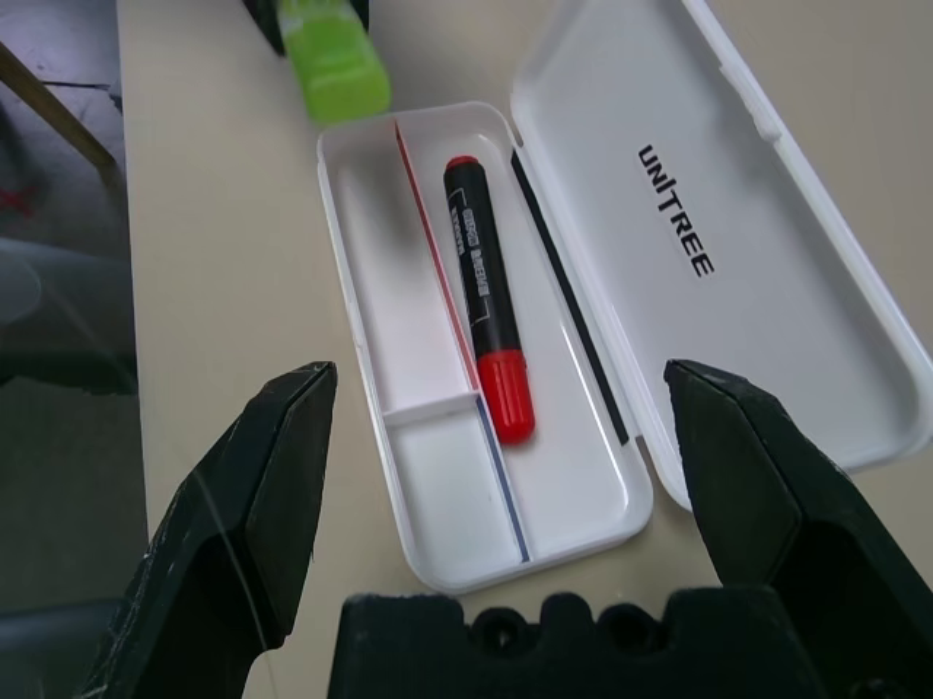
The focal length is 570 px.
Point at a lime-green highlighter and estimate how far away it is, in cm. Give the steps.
Position in the image: (341, 73)
Endpoints: (294, 69), (370, 42)
Size in pixels = √((370 - 294)² + (69 - 42)²) = 81 px
Actual size ≈ 2.6 cm
Depth = focal length · actual size / size in pixels = 570 · 2.6 / 81 = 18.3 cm
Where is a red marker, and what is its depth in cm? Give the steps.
Position in the image: (497, 348)
Endpoints: (467, 304), (509, 296)
Size in pixels = √((509 - 467)² + (304 - 296)²) = 43 px
Actual size ≈ 1.6 cm
Depth = focal length · actual size / size in pixels = 570 · 1.6 / 43 = 21.2 cm
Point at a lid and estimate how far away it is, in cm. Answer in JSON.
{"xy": [707, 248], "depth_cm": 18.2}
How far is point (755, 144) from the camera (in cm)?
16.6
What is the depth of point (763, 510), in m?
0.083
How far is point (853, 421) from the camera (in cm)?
14.3
